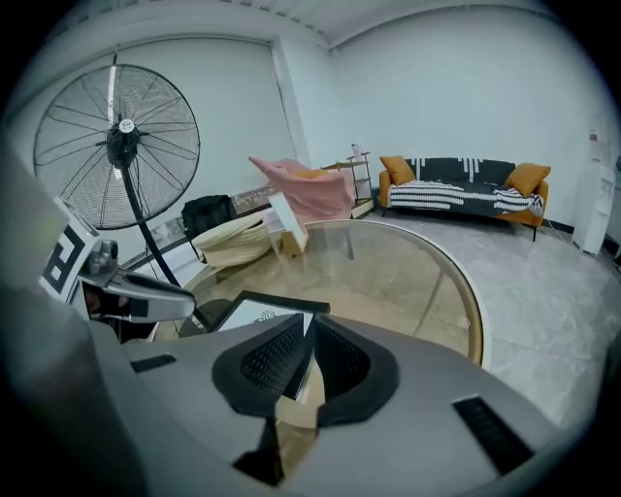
[request] Is the spot at (x=244, y=130) or is the pink armchair near (x=306, y=189) the farther one from the camera?
(A) the spot at (x=244, y=130) (B) the pink armchair near (x=306, y=189)
[reply] A
[request] What's the range from the camera to the spot at (x=206, y=202)?
(A) 1.0 meters (B) 1.8 meters
[reply] A
[request] Identify the one closer to the camera: the spot at (x=246, y=189) or the spot at (x=373, y=183).
(A) the spot at (x=373, y=183) (B) the spot at (x=246, y=189)
[reply] B
[request] How far is the pink armchair near (x=306, y=189) from the spot at (x=206, y=202)?
(A) 0.8 meters (B) 0.5 meters
[reply] A
[request] Please tell me the depth of the spot at (x=361, y=181) as seen from the camera.
(A) 1.0 meters (B) 1.7 meters
[reply] B
[request] Estimate the distance between the camera and the spot at (x=248, y=150).
(A) 0.8 meters (B) 1.2 meters (C) 0.5 meters
[reply] B
[request] From where this photo was taken, how far away is the spot at (x=445, y=284)?
(A) 0.4 meters (B) 0.2 meters (C) 0.8 meters
[reply] B
[request] How far does the spot at (x=373, y=183) sit from the spot at (x=246, y=189)?
(A) 4.8 meters (B) 1.9 meters (C) 3.0 meters (D) 1.2 meters
[reply] B
